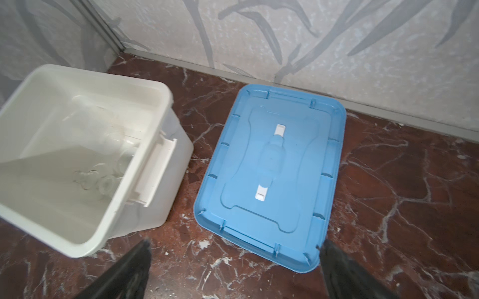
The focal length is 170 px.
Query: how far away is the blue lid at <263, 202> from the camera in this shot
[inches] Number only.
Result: 13.2
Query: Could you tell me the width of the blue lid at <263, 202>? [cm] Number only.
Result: 25.2
